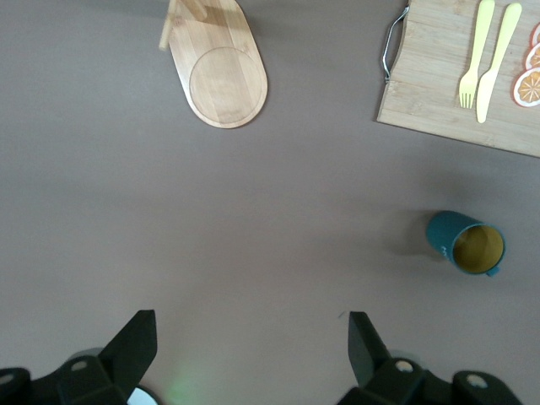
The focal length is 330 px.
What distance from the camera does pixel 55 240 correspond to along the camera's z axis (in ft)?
2.019

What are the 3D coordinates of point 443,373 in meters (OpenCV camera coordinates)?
(0.339, 0.332, 0.643)

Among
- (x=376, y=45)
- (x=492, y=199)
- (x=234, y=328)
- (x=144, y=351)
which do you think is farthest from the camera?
(x=234, y=328)

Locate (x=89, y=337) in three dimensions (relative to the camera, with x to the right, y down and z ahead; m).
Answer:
(-0.371, 0.268, 0.658)

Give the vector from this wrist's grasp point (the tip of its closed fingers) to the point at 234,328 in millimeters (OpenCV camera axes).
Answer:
(-65, 178, 476)

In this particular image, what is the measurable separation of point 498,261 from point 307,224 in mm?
302

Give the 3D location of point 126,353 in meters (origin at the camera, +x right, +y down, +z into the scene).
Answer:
(-0.054, 0.055, 0.121)

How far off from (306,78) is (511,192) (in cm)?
40.7

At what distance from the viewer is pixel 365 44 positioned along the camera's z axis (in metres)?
0.524

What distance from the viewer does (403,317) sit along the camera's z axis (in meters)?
0.621

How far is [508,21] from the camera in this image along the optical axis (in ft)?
1.608

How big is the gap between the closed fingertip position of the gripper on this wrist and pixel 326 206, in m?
0.435

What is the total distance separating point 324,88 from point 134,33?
12.81 inches

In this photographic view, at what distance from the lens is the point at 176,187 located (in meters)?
0.585

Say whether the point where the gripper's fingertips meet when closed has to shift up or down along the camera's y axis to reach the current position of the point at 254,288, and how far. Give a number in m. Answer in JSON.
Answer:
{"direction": "down", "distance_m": 0.093}

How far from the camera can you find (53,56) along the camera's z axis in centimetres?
54.6

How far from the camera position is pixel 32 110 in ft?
1.857

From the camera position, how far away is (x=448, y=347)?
0.631 m

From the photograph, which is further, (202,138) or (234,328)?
(234,328)

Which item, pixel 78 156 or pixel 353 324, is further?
pixel 78 156

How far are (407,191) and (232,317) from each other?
0.403 m

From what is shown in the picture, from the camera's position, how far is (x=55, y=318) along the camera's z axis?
652mm

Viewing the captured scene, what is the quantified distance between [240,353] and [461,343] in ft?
1.411

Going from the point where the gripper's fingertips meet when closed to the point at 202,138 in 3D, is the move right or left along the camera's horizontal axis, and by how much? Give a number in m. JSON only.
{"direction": "left", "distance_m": 0.110}

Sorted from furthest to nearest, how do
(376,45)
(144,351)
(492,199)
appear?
(492,199) → (376,45) → (144,351)

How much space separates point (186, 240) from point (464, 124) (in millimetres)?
517
